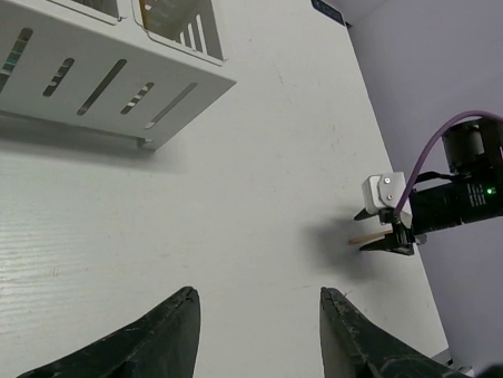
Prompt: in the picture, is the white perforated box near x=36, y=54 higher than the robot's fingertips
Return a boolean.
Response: True

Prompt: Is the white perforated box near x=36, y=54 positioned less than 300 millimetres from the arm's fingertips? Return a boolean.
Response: True

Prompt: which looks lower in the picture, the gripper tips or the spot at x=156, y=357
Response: The spot at x=156, y=357

